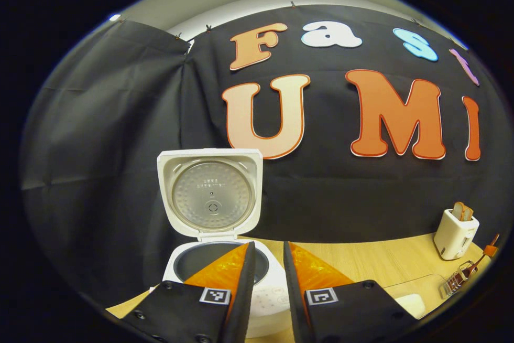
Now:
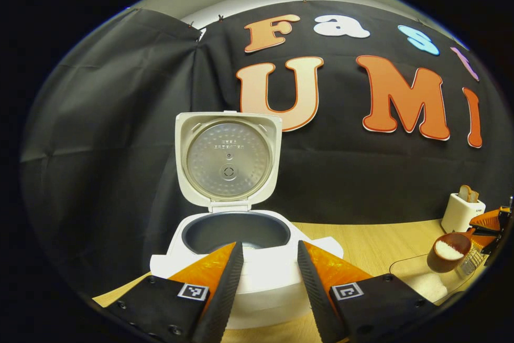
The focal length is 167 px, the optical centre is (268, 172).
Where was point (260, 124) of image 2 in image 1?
[240, 162]
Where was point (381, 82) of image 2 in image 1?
[372, 100]
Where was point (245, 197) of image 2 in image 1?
[231, 228]
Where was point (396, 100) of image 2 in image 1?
[388, 120]
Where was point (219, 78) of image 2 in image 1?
[207, 97]
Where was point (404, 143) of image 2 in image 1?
[395, 166]
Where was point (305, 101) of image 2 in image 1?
[290, 126]
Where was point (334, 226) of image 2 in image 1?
[323, 245]
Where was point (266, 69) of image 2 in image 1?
[251, 90]
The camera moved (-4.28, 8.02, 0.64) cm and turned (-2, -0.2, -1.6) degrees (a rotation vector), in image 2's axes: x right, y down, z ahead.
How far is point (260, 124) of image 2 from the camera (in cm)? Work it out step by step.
Match in image 1: (240, 162)
Lens distortion: too large to triangulate
Depth by eye: about 36.2 cm
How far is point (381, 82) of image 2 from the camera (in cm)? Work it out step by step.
Match in image 1: (372, 100)
Lens distortion: too large to triangulate
Depth by eye: about 36.4 cm
